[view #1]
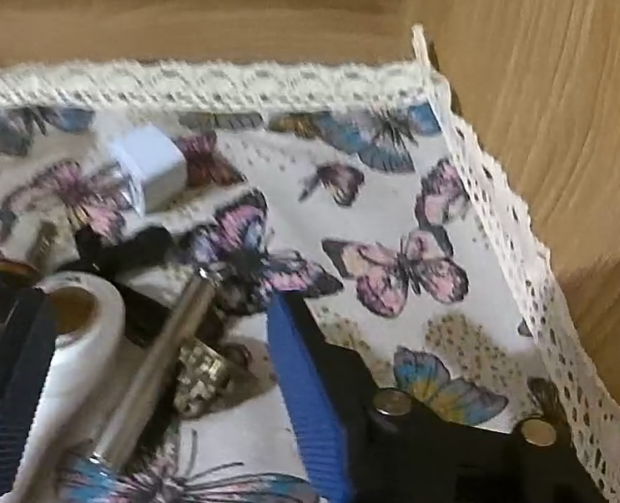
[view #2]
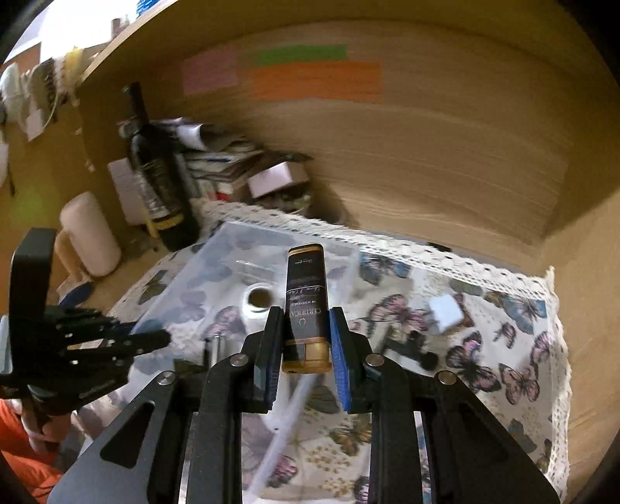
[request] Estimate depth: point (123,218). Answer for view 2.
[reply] 394 mm
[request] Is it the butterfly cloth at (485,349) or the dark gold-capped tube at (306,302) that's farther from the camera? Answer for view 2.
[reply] the butterfly cloth
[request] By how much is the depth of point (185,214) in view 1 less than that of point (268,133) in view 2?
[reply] 103 mm
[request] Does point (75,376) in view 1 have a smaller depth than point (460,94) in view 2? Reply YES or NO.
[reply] YES
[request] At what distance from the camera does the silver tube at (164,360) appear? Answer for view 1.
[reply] 200 mm
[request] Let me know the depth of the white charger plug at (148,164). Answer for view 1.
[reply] 244 mm
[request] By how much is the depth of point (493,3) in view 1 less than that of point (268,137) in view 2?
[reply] 122 mm
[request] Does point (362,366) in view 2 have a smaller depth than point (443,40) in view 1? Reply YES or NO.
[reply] YES
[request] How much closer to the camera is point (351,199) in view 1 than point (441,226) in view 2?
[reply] 51 mm
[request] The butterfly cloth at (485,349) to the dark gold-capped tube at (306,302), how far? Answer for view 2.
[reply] 240 mm
